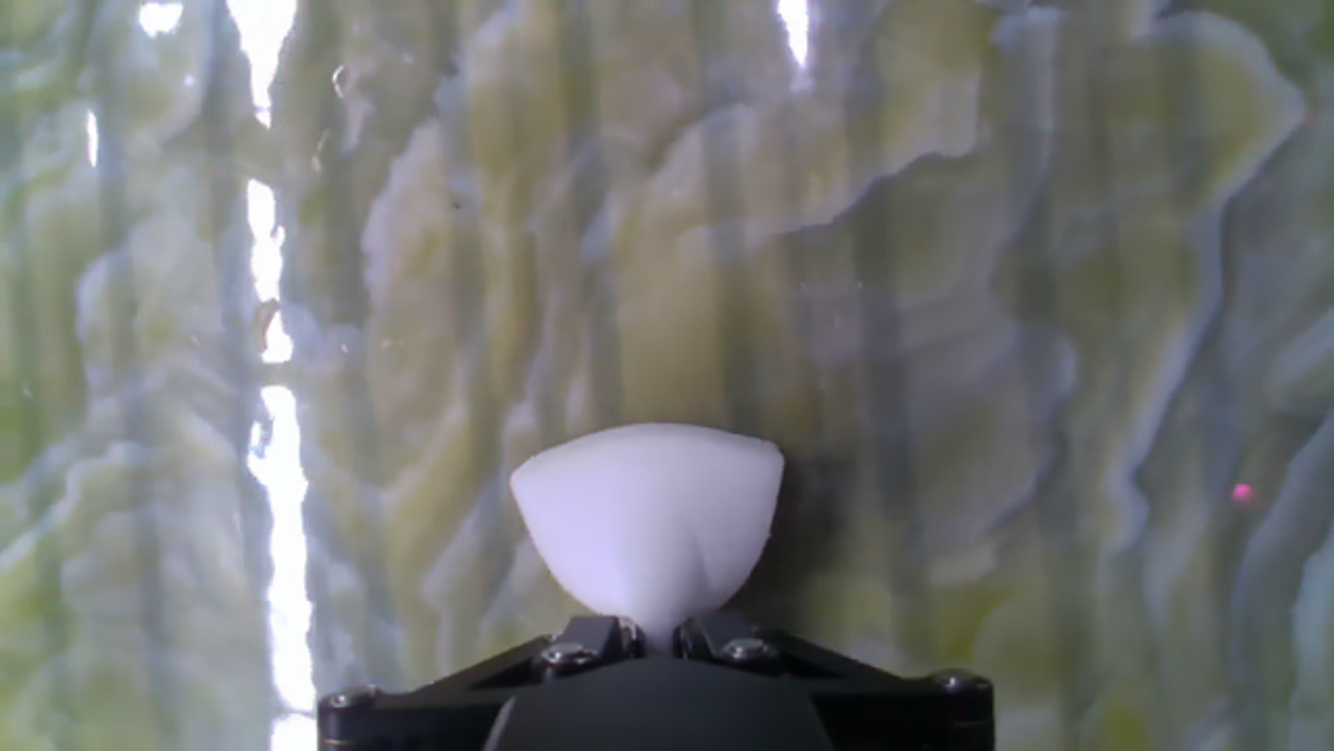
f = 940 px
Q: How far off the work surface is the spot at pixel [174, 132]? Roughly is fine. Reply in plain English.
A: It's 0 cm up.
